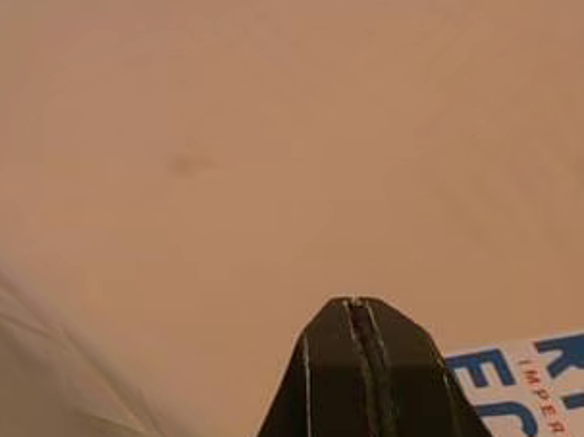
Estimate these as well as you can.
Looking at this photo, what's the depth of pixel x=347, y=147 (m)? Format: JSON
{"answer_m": 0.540}
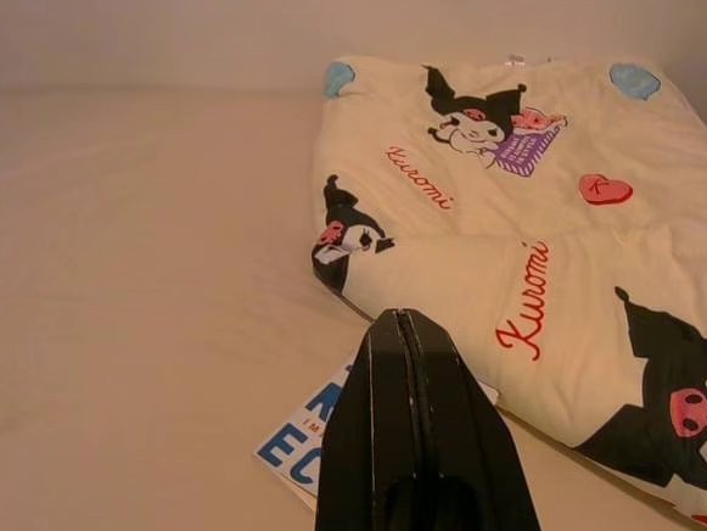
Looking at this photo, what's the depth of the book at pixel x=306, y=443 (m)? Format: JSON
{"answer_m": 0.432}
